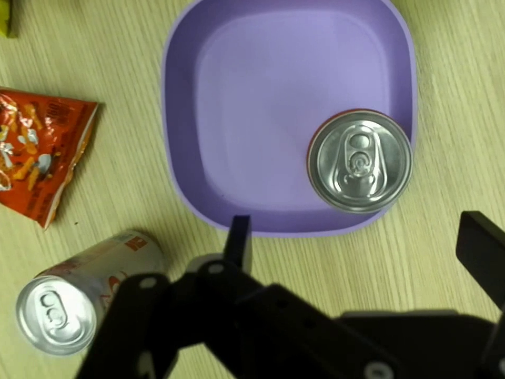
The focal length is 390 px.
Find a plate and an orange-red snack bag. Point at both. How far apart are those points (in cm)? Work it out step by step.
Plate: pixel (280, 79), depth ≈ 30.6 cm
Orange-red snack bag: pixel (43, 152), depth ≈ 30.3 cm
Gap in the image plane ≈ 19.5 cm
Depth gap = 30.6 − 30.3 = 0.3 cm
Total distance = √(gap in the image plane² + depth gap²) = √(19.5² + 0.3²) = 19.5 cm
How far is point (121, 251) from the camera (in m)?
0.287
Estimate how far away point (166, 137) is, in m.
0.295
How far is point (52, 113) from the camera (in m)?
0.300
